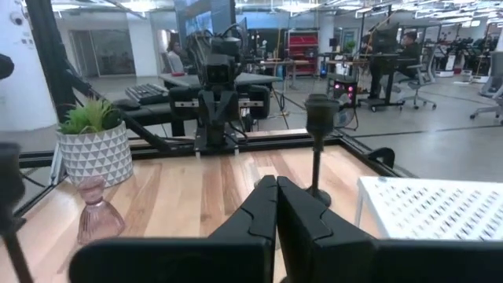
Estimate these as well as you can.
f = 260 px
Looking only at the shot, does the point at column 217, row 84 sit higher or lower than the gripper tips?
higher
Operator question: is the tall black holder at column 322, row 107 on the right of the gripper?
yes
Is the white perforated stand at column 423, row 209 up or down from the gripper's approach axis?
down
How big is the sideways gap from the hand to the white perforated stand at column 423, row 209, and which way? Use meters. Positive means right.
+0.14
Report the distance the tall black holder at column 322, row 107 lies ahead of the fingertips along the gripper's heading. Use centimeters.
11
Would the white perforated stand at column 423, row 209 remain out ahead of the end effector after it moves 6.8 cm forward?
yes
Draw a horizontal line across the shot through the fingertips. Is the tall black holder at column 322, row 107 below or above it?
above
